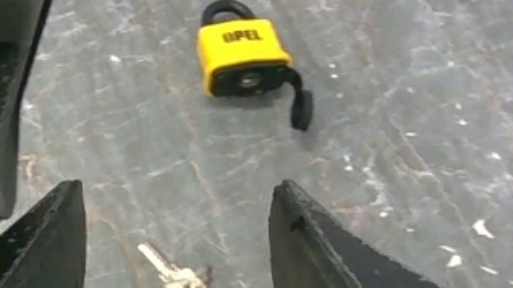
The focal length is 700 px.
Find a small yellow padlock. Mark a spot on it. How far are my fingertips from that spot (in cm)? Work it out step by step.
Where the fingertips would meet: pixel (176, 194), depth ≈ 15.0 cm
Small yellow padlock: pixel (246, 63), depth ≈ 38.9 cm
Forward = object depth - fingertip depth = 38.9 - 15.0 = 23.9 cm
Right of the fingertips ≈ 3.6 cm
Down from the fingertips ≈ -4.5 cm
Total distance = sqrt(forward^2 + right^2 + down^2) = sqrt(23.9^2 + 3.6^2 + (-4.5)^2) = 24.6 cm
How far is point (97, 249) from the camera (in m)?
0.363
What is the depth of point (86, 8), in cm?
44.4
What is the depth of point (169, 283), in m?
0.352
